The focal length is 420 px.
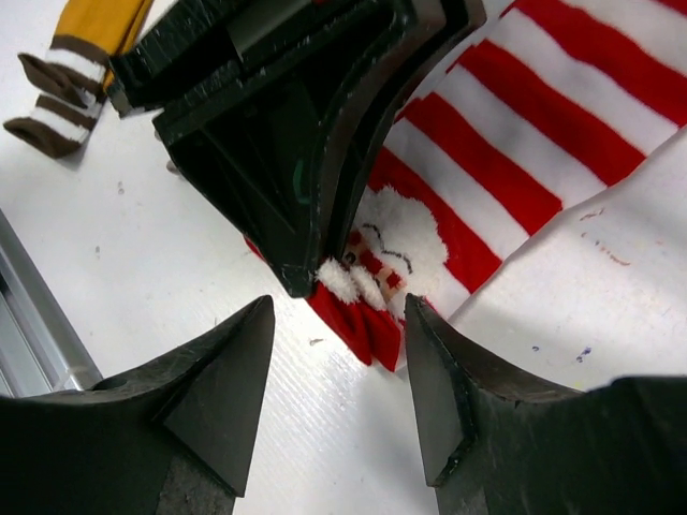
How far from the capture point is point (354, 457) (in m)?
0.178

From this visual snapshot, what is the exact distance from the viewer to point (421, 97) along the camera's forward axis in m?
0.185

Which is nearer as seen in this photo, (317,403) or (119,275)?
(317,403)

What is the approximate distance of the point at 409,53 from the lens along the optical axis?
10.6 cm

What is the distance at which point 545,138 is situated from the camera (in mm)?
159

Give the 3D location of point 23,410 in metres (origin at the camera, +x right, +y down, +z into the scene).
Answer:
(-0.033, 0.016, 0.042)

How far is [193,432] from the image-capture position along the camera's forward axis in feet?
0.253

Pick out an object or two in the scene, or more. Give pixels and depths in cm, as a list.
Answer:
- red-white striped sock (537, 118): 16.0 cm

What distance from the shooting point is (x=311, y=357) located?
19.2 cm

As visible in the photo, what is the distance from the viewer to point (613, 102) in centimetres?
15.2

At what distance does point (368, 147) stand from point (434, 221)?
41mm

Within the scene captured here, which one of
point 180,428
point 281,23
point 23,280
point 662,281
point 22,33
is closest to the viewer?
point 180,428

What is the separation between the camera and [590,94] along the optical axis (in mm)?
155

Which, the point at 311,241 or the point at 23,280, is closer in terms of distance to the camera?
the point at 311,241

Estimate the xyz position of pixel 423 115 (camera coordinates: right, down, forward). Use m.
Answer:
(0.030, -0.059, 0.177)

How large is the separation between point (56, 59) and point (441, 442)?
360 mm

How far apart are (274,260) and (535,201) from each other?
0.337 ft

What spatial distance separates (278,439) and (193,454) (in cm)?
12.5
